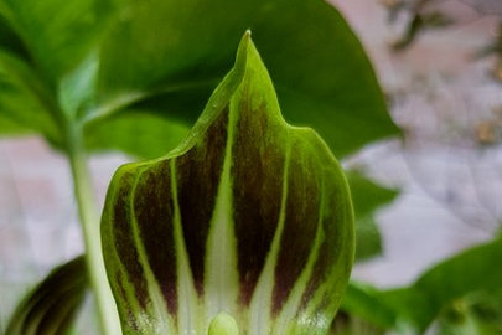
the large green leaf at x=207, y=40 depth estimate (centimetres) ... 33.2
